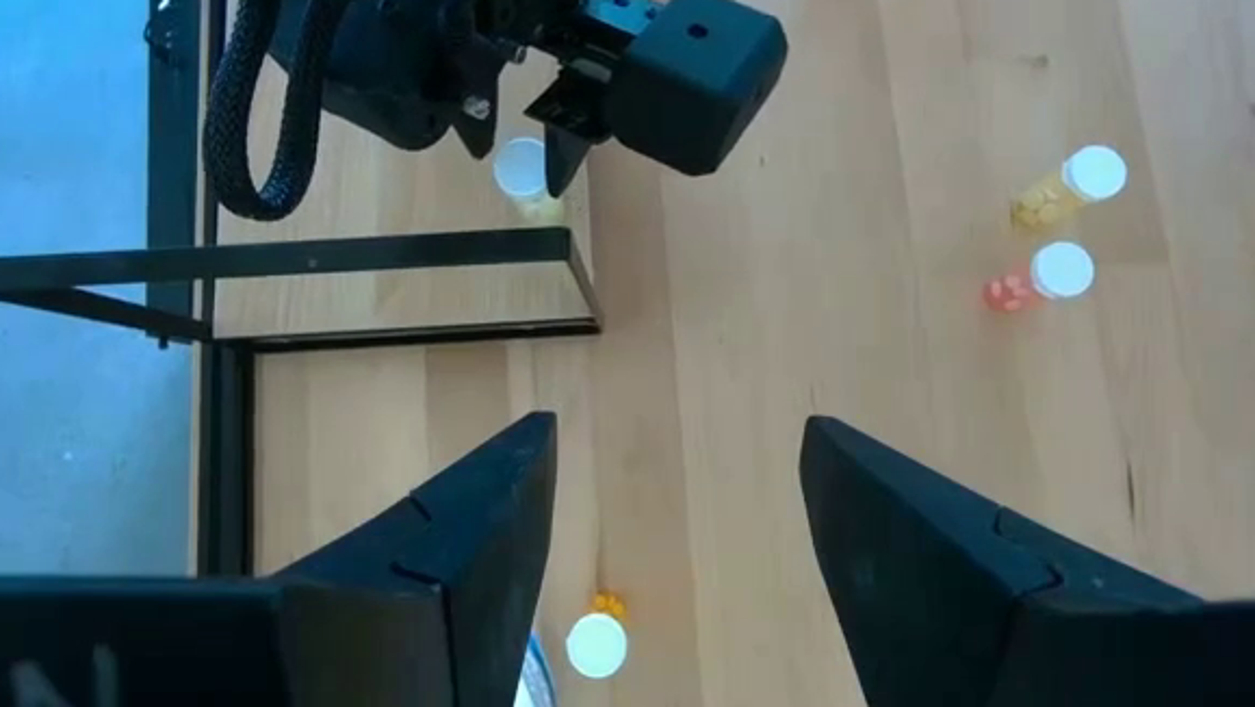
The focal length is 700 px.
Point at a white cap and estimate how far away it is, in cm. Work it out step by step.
Pixel: (597, 643)
Endpoints: (566, 646), (627, 646)
Span in the image = 627 − 566 = 61 px
Actual span ≈ 2.8 cm
Distance = focal length × actual span ÷ span in the image = 700 × 2.8 ÷ 61 = 32.1 cm
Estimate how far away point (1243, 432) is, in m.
0.38
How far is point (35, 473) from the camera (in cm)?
115.7
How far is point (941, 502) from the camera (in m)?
0.07
